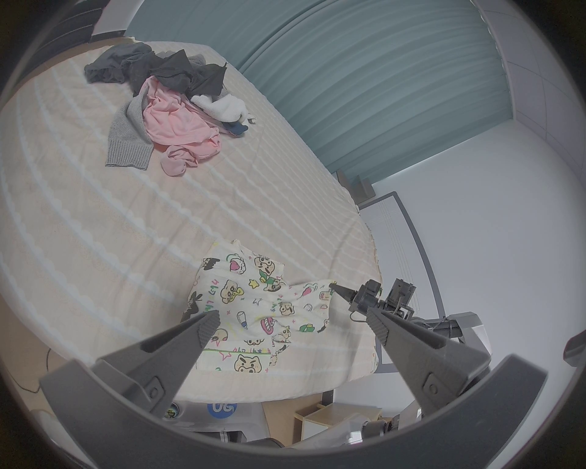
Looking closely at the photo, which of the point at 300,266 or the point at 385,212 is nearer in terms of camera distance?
the point at 300,266

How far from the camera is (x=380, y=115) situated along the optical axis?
1.09m

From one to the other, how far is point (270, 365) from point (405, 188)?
5.731ft

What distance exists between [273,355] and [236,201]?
1.275 ft

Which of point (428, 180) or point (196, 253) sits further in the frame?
point (428, 180)

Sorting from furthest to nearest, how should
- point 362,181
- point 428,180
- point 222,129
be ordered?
1. point 362,181
2. point 428,180
3. point 222,129

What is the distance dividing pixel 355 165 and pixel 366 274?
51.82 inches

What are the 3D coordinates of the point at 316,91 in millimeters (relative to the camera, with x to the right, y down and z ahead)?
(200, -1193, 1032)

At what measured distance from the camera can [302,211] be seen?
26.28 inches

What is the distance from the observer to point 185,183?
0.990 ft

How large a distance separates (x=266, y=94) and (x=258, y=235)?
1.38m

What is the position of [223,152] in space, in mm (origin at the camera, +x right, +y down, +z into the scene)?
(-210, -249, 423)

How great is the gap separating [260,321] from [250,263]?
0.12 m

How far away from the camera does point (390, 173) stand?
1.55 metres

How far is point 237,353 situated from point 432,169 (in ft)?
6.57

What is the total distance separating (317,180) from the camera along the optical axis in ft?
3.28

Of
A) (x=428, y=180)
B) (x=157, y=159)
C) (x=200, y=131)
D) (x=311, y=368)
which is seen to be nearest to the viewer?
(x=157, y=159)

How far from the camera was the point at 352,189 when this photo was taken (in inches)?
68.25

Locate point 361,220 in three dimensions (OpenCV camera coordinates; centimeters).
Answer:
(50.9, -10.0, 111.1)

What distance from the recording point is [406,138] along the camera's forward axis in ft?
4.01

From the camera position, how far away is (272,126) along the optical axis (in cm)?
78.5

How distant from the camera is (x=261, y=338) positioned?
294 mm

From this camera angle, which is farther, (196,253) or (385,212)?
(385,212)
